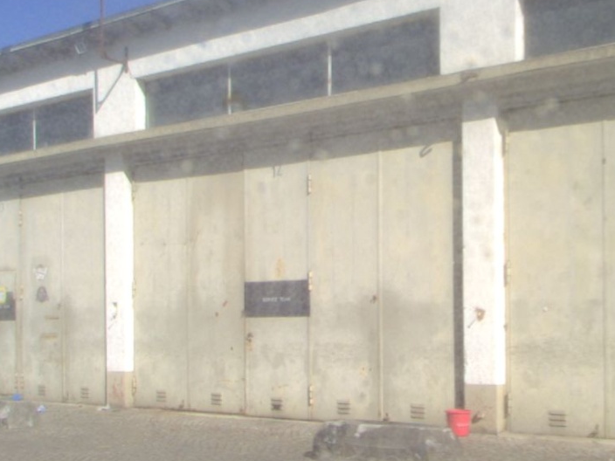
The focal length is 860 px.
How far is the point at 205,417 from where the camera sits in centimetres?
1190

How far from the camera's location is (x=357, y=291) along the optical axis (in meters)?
10.8

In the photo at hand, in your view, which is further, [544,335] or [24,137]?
[24,137]

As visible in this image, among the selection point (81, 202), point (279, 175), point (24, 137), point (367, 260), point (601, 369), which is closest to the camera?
point (601, 369)

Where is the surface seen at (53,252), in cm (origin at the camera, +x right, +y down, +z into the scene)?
(-418, 37, 1430)

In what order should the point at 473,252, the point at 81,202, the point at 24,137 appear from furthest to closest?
the point at 24,137, the point at 81,202, the point at 473,252

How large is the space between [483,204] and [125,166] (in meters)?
5.94

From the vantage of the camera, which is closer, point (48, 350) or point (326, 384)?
point (326, 384)

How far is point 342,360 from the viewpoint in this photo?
35.6ft

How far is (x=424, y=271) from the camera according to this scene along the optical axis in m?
10.3

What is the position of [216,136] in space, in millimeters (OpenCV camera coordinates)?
(-1260, -1241, 12179)

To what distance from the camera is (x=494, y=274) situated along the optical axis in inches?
379

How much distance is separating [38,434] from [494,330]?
18.6ft

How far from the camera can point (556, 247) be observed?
9364 millimetres

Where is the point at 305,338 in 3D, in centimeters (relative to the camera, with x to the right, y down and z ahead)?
(-2, 137, 1125)

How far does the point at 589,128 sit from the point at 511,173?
3.16 feet

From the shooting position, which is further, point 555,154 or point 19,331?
point 19,331

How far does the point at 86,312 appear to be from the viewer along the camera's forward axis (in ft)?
45.0

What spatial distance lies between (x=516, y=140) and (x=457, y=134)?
731mm

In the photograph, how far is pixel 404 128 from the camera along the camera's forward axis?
10597 mm

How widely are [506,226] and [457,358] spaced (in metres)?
1.58

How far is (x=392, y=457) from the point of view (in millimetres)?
7555

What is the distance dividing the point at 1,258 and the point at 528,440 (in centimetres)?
989
